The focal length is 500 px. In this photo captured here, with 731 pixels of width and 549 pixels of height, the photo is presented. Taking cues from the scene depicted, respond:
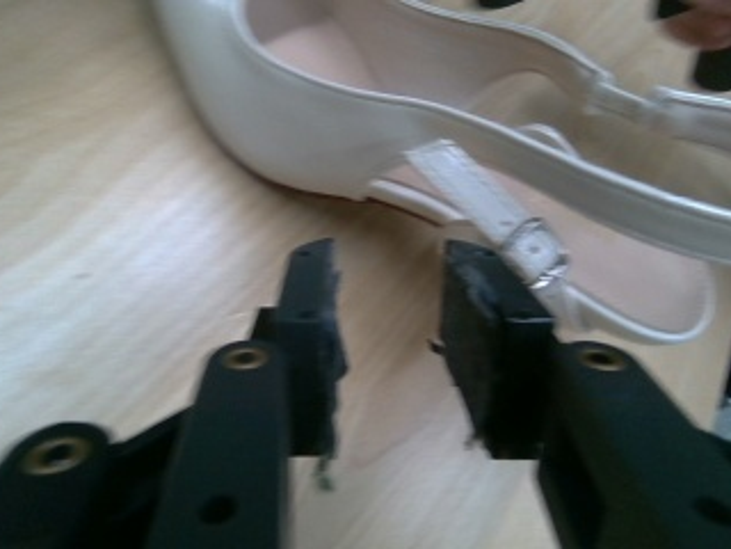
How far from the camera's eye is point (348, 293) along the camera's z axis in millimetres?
172

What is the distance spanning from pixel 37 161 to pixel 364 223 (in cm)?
10.7

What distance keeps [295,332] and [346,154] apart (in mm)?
72

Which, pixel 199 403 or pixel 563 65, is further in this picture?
pixel 563 65

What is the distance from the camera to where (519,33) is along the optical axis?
0.150m

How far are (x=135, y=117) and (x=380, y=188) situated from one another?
86mm

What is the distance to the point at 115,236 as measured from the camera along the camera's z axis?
142 millimetres

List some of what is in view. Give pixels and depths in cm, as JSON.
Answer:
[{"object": "shoe", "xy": [314, 126], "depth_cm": 14.1}]

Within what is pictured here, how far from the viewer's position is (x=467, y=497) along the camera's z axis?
164 millimetres

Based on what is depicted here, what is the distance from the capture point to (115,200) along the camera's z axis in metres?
0.146

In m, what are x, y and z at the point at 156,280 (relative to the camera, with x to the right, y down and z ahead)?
(-0.062, 0.002, 0.143)

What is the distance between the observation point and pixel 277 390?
2.65 inches

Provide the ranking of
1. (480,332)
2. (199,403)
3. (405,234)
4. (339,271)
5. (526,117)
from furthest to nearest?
1. (526,117)
2. (405,234)
3. (339,271)
4. (480,332)
5. (199,403)

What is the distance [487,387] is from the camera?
8.2 centimetres

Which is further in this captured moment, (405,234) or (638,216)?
(405,234)

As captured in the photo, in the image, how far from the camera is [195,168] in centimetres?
16.3

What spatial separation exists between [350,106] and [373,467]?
10.6cm

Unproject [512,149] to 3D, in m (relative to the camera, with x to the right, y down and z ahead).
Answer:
(0.033, -0.028, 0.112)
